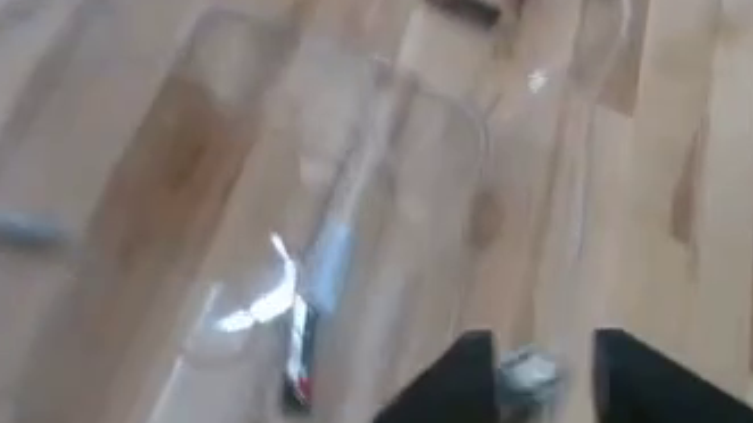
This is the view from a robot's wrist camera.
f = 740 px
<question>How far must I push the gripper forward so the fingertips line up with the small silvery battery @ 528,371, in centimetres?</question>
<answer>18.4 cm</answer>
